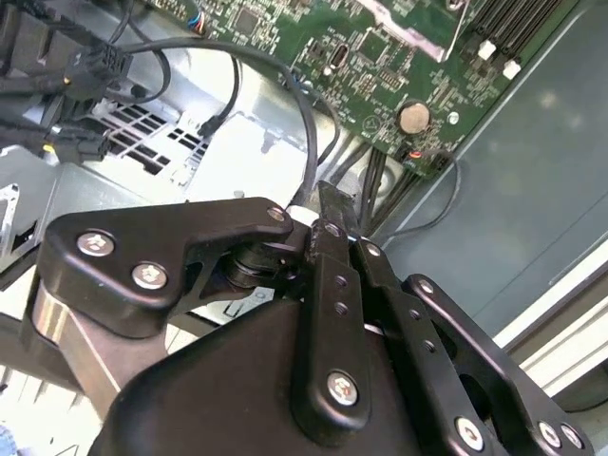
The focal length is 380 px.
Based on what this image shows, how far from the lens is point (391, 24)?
185 millimetres

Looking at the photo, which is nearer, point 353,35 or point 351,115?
point 353,35

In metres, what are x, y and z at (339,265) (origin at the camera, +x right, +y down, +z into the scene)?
(0.010, 0.010, 0.100)

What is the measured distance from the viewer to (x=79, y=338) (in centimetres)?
6.6

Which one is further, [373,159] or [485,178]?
[373,159]

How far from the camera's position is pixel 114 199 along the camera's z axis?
19.8cm

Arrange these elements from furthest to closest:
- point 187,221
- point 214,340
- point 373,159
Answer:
point 373,159
point 187,221
point 214,340

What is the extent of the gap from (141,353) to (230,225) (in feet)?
0.132

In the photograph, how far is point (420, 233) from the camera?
258 mm

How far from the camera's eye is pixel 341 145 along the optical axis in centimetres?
28.1

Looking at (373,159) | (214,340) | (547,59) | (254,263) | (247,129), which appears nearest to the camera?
(214,340)

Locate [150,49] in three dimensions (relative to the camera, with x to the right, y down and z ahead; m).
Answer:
(-0.091, -0.105, 0.223)

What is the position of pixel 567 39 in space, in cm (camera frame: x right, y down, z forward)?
(15.6, -11.0, 21.9)

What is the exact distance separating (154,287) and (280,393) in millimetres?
29

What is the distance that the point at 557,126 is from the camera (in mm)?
217

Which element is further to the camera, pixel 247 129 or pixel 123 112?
pixel 123 112

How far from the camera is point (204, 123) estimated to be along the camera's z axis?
0.875 feet

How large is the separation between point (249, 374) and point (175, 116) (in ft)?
0.807

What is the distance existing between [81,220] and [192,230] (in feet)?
0.076

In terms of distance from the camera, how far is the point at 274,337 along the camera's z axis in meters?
0.076

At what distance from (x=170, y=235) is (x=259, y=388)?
1.53 inches

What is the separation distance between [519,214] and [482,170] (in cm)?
3.8

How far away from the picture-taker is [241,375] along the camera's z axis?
2.53 inches
